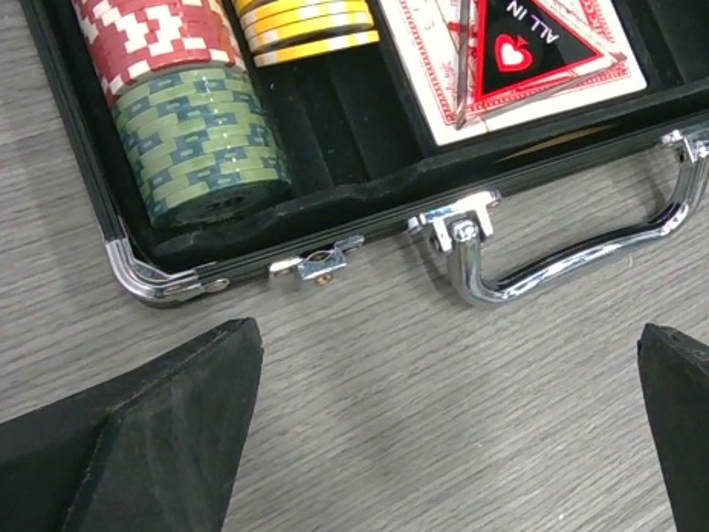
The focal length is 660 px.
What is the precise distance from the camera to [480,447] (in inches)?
8.84

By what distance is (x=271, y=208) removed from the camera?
186 mm

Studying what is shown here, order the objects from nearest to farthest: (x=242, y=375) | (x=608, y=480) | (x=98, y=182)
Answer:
(x=242, y=375)
(x=98, y=182)
(x=608, y=480)

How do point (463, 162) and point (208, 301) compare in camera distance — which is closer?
point (463, 162)

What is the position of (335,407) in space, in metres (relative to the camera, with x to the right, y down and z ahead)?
(-0.005, 0.046, 0.220)

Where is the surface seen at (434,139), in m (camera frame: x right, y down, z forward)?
(0.027, -0.042, 0.217)

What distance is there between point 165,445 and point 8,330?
124mm

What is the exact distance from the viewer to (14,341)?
0.686 feet

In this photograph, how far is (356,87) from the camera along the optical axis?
0.23 meters

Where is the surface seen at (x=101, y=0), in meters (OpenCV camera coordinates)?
(-0.066, -0.071, 0.188)

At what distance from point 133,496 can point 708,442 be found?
0.290 ft

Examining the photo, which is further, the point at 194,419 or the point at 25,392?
the point at 25,392

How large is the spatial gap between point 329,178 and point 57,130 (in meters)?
0.09

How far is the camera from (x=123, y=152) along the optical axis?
7.72 inches

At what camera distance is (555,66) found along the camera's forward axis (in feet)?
0.73

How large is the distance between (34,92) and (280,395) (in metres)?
0.12

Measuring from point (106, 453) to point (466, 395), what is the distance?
0.16m

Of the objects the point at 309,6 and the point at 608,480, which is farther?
the point at 608,480

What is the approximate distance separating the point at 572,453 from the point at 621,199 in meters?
0.10

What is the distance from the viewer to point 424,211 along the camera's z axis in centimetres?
20.0

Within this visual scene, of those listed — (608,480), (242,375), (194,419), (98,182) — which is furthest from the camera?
(608,480)

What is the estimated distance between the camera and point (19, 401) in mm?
206

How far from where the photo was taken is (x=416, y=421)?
0.22 metres
